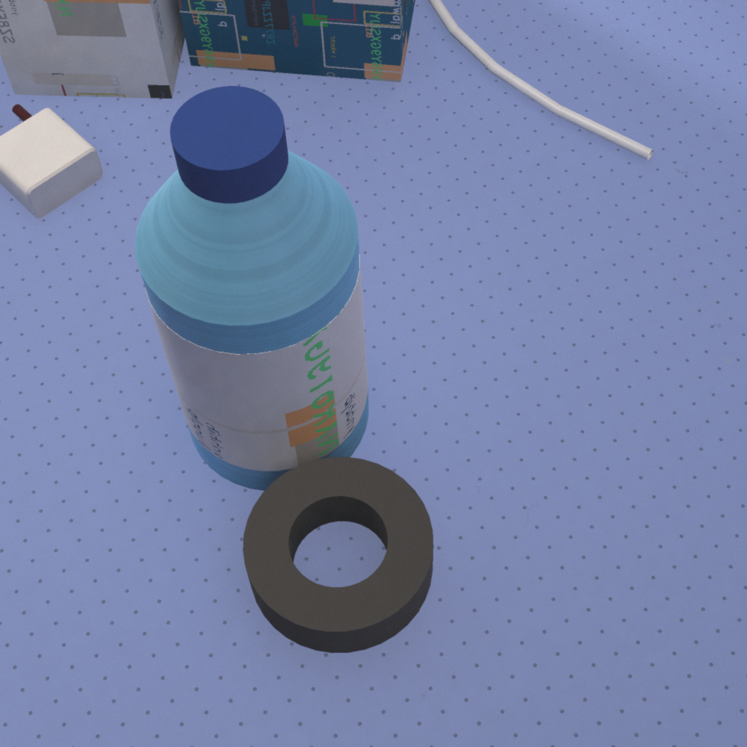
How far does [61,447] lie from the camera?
0.440m

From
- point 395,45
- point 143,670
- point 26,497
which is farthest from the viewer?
point 395,45

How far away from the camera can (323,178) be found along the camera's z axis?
359 millimetres

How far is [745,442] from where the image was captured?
433 millimetres

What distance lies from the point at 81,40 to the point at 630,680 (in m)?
0.328

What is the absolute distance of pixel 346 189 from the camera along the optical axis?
501mm

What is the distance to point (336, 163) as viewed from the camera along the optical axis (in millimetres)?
508

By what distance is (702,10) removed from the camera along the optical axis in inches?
21.70

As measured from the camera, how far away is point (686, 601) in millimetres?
402

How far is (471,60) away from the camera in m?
0.538

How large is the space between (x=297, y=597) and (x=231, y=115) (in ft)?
0.497

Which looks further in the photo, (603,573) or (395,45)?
(395,45)

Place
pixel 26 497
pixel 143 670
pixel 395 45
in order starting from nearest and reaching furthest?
pixel 143 670 → pixel 26 497 → pixel 395 45

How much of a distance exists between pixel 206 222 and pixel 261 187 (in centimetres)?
1.9

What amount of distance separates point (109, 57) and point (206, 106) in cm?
20.5

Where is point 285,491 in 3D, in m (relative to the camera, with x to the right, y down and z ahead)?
(-0.029, 0.039, 0.406)

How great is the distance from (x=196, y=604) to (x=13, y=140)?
0.210 meters

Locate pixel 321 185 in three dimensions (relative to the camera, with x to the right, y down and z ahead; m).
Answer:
(-0.015, -0.054, 0.352)

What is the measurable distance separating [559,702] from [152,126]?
29.1cm

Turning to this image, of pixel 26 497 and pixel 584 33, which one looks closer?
pixel 26 497

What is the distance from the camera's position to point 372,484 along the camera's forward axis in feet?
1.335

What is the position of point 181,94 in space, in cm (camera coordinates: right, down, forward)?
(-8.3, -12.0, 53.2)
